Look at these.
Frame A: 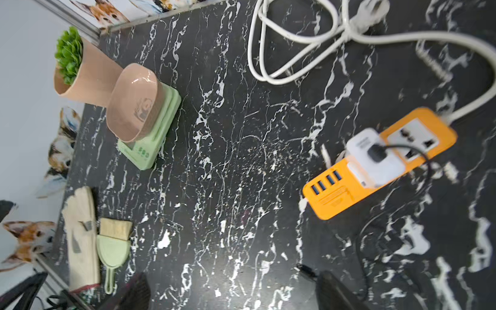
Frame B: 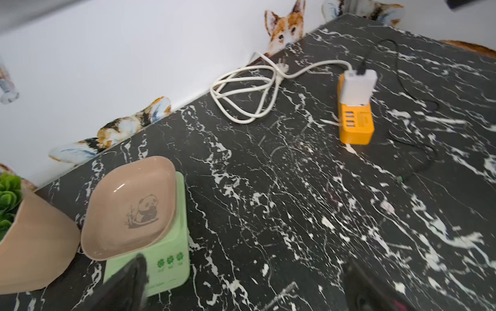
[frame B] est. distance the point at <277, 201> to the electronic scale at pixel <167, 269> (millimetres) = 191
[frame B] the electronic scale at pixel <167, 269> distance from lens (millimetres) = 293
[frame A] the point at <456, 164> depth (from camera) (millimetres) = 245
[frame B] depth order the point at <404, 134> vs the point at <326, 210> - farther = point at <404, 134>
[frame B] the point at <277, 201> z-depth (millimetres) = 344
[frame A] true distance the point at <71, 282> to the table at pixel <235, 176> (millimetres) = 552
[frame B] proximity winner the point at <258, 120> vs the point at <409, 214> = point at <409, 214>
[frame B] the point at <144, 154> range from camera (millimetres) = 456
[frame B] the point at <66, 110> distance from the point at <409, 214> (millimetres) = 651
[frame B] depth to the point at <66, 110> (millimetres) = 423
